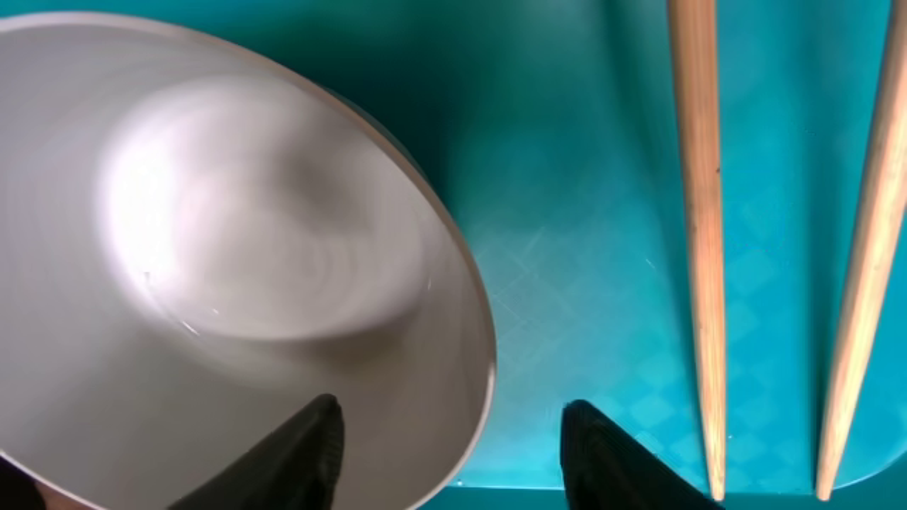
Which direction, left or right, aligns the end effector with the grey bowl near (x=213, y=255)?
left
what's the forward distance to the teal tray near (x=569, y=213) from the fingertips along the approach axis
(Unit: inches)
1.8
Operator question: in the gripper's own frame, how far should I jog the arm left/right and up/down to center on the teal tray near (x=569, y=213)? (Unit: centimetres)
3.1 to the right; 2.8 up
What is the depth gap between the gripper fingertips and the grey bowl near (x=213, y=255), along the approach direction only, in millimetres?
45
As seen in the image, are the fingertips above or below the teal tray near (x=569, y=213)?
below
